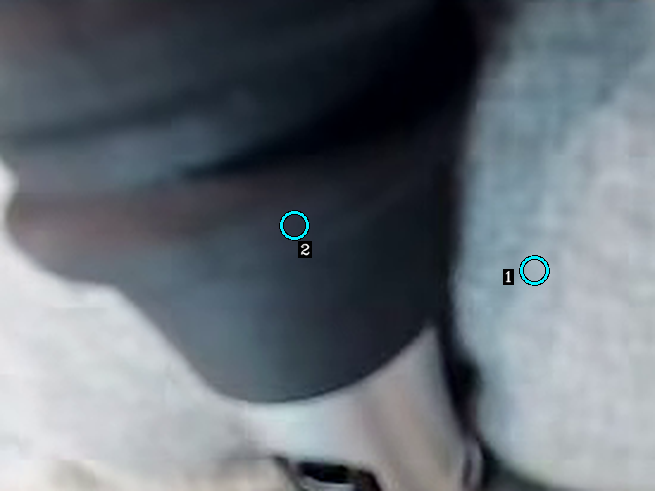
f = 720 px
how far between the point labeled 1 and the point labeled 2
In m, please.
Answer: around 0.024 m
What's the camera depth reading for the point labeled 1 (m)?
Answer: around 0.066 m
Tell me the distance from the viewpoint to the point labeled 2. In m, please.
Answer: around 0.059 m
